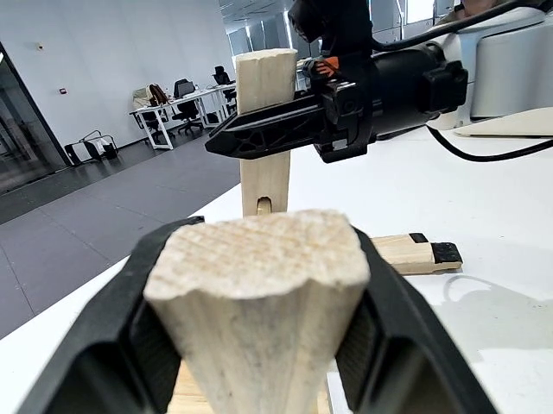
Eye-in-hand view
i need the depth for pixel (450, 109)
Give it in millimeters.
It's 162 millimeters away.

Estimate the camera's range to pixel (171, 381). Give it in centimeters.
Approximately 6.7 centimeters.

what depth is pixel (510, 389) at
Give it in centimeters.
About 19.9 centimeters.

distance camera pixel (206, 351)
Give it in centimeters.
It's 6.5 centimeters away.

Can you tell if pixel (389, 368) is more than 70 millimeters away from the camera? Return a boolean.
false

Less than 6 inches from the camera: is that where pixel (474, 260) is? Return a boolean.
false

